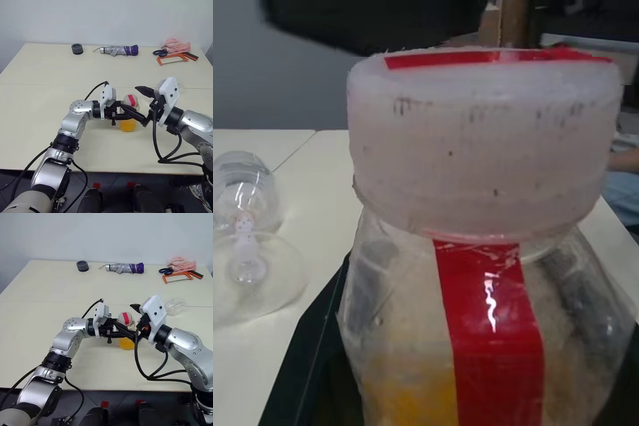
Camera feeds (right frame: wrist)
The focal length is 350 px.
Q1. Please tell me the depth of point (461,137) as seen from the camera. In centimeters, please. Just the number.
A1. 6.5

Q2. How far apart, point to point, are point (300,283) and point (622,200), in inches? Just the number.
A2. 37.3

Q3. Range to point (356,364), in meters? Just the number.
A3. 0.063

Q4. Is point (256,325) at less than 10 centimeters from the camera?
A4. No.

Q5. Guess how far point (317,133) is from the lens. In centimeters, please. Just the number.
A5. 61.5

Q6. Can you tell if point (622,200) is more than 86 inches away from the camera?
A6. No.

